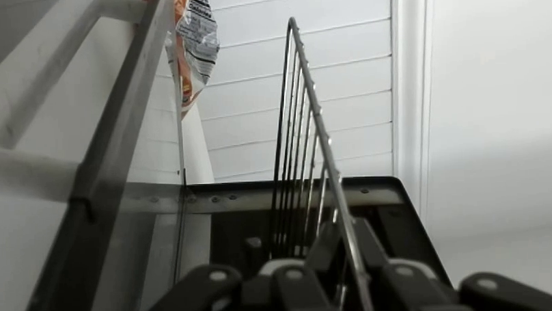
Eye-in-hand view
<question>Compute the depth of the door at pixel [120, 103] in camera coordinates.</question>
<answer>160 mm</answer>
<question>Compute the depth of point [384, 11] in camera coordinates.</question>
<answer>1117 mm</answer>
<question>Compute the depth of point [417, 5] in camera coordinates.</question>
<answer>1082 mm</answer>
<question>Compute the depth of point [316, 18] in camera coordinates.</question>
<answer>1123 mm</answer>
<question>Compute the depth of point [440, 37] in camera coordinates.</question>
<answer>1123 mm</answer>
